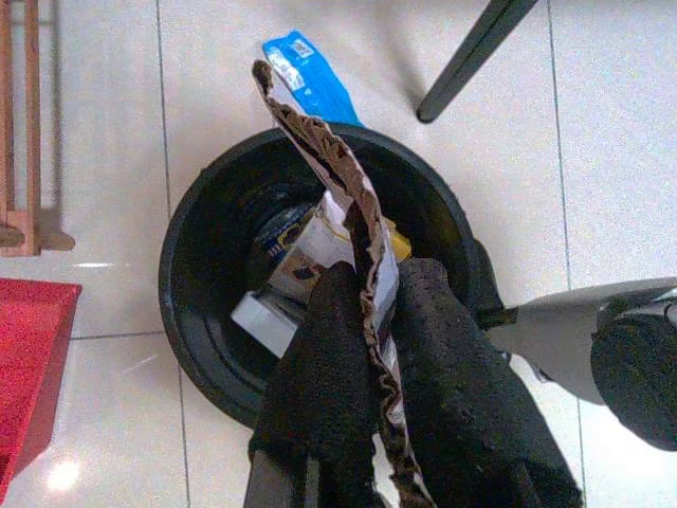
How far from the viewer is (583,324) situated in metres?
0.320

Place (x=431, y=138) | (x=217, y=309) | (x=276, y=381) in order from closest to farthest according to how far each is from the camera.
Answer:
(x=276, y=381) → (x=217, y=309) → (x=431, y=138)

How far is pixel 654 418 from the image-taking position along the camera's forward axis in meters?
0.245

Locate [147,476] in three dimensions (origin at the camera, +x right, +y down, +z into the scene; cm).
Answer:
(-24.6, 28.2, 54.1)

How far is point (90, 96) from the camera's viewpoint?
53.3 centimetres

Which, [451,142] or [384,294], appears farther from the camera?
[451,142]

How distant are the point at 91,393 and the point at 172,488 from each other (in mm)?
160

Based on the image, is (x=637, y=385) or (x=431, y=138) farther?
(x=431, y=138)

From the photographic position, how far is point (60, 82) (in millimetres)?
527

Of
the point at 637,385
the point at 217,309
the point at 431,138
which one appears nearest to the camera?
the point at 637,385

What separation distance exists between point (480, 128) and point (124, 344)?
552 mm

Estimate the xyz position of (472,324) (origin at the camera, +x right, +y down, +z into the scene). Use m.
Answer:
(0.021, 0.011, 0.070)

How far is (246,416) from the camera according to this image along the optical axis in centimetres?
32.2

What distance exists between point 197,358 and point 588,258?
55.2cm

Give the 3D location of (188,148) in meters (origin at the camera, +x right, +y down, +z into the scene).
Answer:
(-0.198, -0.138, 0.555)

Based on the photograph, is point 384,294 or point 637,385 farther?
point 637,385

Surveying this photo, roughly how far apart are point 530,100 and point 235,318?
0.511 m

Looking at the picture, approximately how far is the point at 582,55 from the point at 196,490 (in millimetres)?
813

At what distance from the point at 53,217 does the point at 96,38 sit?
0.762ft

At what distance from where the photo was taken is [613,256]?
61.9cm

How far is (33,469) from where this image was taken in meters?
0.520

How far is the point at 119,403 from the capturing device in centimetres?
53.4

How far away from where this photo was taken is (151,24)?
0.547m
